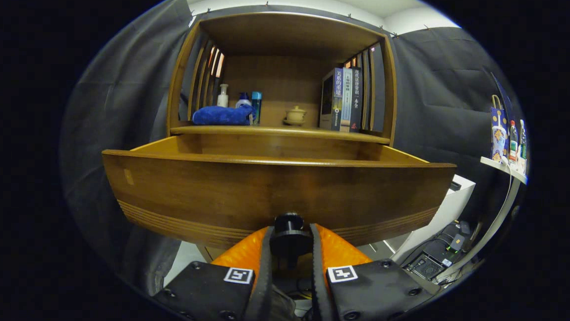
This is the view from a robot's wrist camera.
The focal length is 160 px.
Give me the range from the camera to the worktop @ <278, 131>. approx. 364 mm
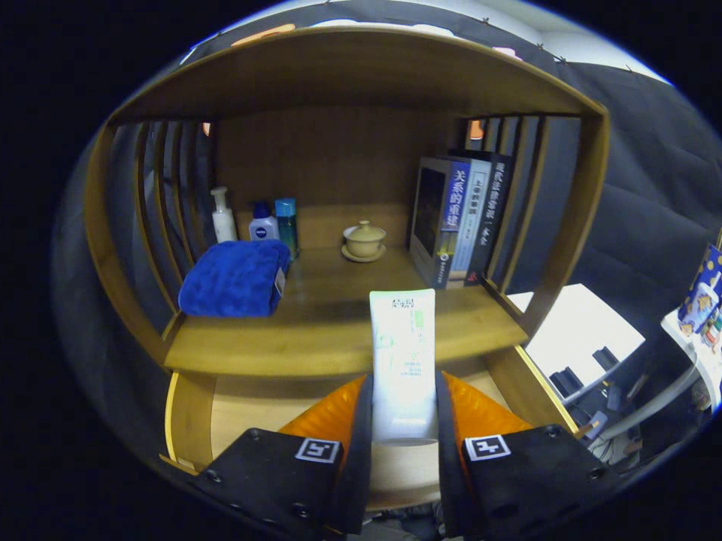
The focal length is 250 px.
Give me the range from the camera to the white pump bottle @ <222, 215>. approx. 428 mm
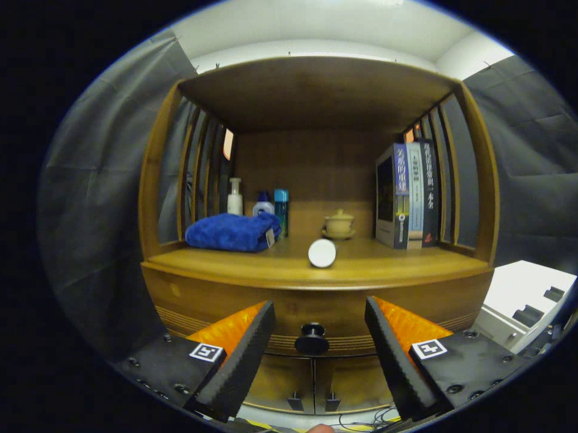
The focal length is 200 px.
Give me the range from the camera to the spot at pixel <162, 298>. approx. 281 mm
